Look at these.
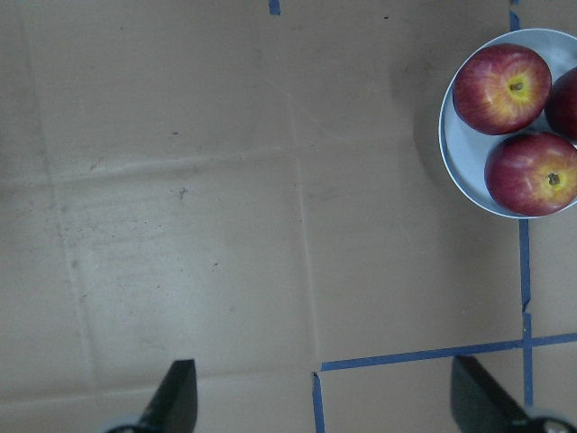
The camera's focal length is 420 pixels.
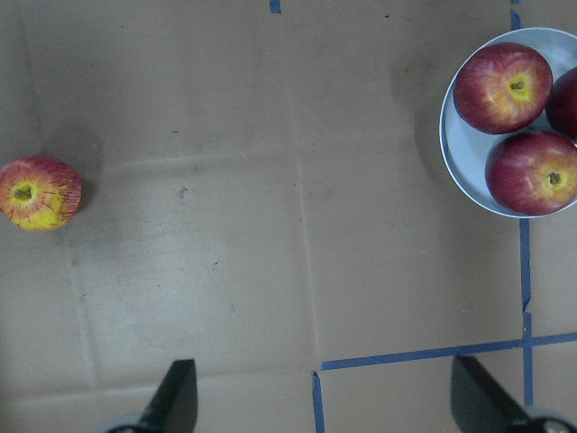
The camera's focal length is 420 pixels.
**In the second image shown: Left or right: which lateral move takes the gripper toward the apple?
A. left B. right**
A

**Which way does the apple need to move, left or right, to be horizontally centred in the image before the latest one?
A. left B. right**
A

